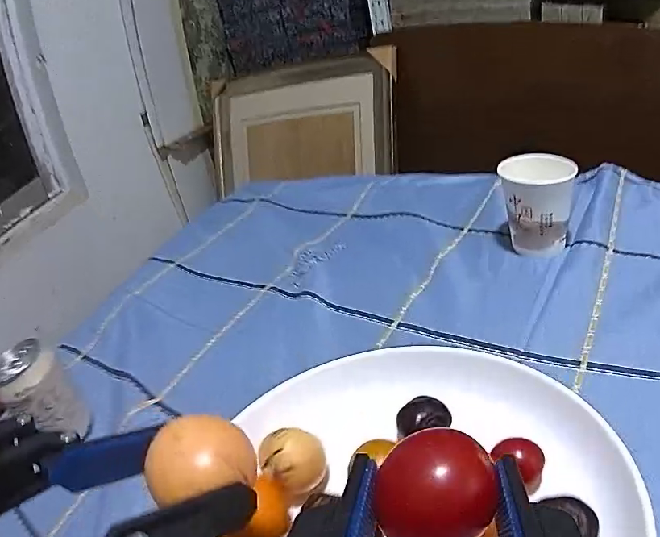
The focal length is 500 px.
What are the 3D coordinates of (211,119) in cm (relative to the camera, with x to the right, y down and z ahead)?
(-42.5, -51.8, 164.8)

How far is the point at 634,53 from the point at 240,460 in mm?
1235

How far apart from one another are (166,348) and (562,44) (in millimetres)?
1117

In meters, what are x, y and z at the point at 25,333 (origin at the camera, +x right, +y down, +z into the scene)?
(-0.884, 0.141, 1.222)

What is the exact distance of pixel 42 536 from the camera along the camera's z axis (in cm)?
30.1

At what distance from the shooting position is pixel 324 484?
273 millimetres

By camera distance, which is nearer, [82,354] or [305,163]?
[82,354]

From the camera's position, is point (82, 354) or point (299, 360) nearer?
point (299, 360)

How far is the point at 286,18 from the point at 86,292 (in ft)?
3.404

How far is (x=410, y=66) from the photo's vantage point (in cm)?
127.2

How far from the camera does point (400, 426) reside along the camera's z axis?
0.914ft

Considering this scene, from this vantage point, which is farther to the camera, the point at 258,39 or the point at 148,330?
the point at 258,39

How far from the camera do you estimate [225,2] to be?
5.081 ft

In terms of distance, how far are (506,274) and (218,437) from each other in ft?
1.109

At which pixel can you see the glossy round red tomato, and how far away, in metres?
[435, 502], 0.097 metres

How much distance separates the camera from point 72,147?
128.8 cm

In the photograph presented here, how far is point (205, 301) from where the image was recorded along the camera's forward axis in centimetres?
51.3

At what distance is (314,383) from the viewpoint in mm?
319
